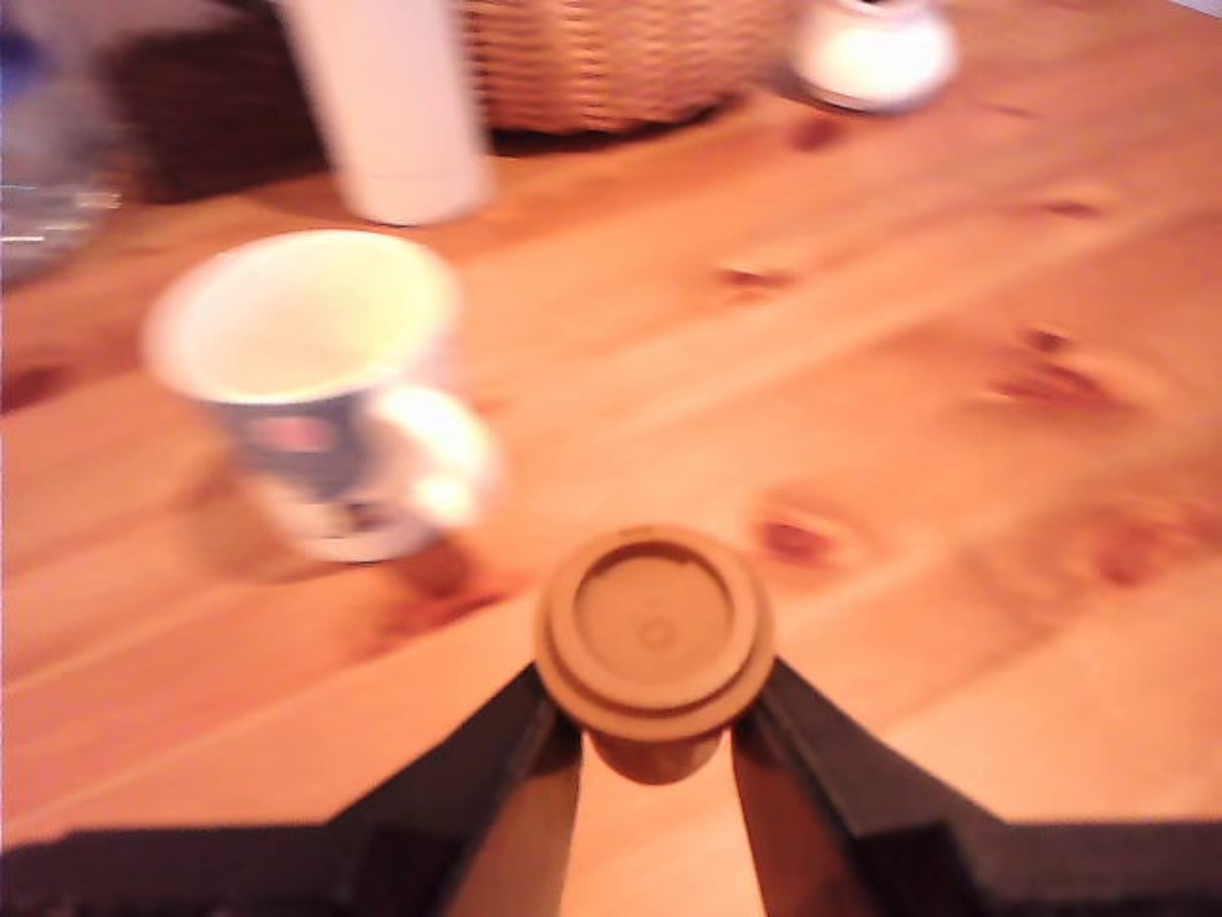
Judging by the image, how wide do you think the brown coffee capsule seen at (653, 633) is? around 3.0 cm
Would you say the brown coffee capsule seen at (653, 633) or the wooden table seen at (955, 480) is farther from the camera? the wooden table
